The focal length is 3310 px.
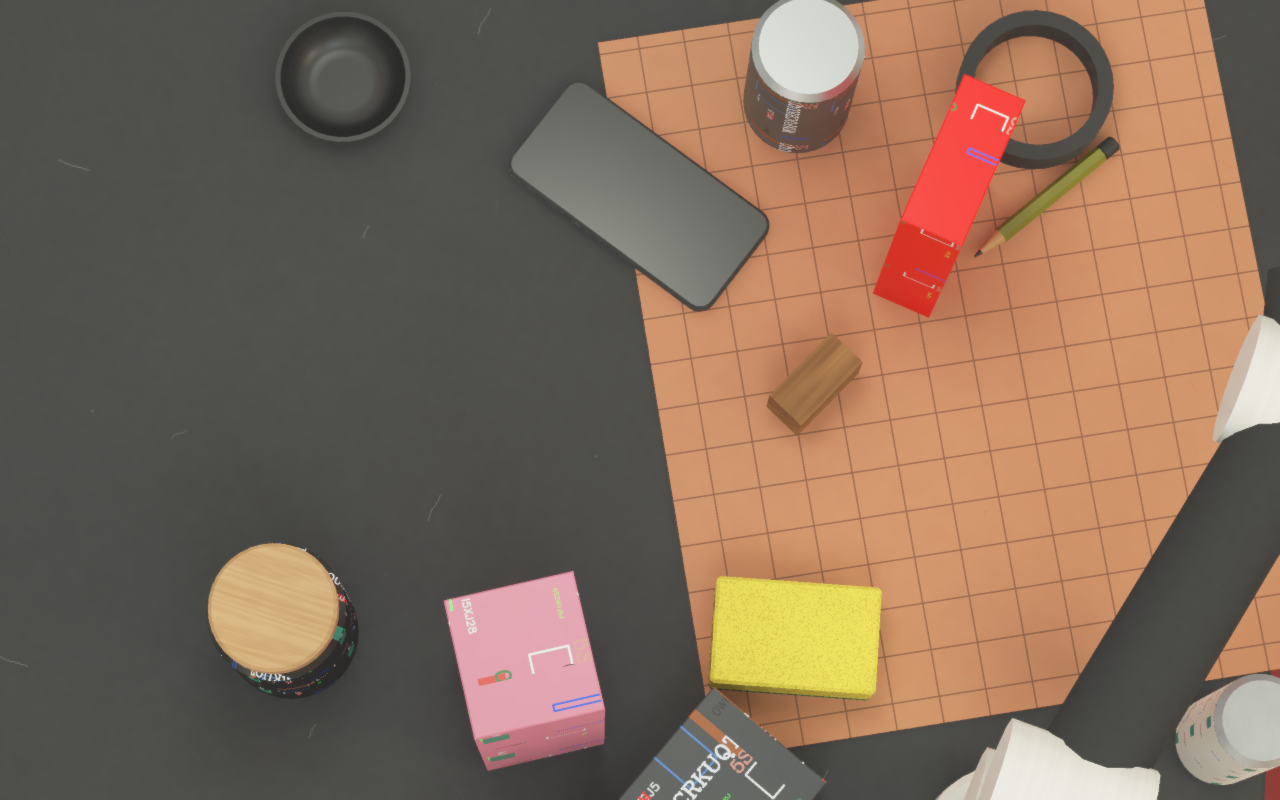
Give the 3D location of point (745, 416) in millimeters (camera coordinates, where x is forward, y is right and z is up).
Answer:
(2009, 64, -10)

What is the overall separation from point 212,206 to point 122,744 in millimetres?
332

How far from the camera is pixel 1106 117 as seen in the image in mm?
2022

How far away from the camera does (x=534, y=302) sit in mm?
2023

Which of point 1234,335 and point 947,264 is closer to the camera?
point 947,264

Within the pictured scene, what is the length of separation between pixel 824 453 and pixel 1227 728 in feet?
1.01

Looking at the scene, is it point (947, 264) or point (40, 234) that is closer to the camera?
point (947, 264)

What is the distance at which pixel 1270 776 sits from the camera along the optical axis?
2.85m

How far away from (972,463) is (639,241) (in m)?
0.24

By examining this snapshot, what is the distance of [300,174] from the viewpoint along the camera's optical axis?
6.679 ft

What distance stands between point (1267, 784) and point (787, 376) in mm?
1013

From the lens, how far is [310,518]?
6.549 ft

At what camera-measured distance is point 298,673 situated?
6.127 ft

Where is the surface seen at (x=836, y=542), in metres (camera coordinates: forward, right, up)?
(1.995, 0.118, -0.086)

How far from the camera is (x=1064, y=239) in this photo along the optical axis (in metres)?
2.03

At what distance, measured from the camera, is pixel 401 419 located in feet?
6.59

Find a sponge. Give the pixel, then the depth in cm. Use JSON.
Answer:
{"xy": [794, 638], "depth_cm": 194.4}
